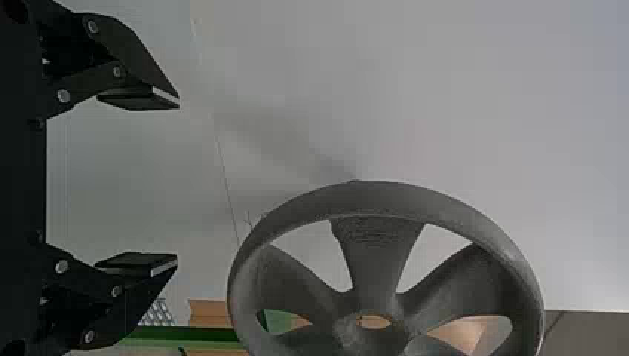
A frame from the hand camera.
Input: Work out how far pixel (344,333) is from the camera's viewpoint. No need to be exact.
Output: ~31 cm
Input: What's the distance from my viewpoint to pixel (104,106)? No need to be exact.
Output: ~43 cm
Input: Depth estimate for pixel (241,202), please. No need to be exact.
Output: ~51 cm
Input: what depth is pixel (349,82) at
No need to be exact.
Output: ~40 cm
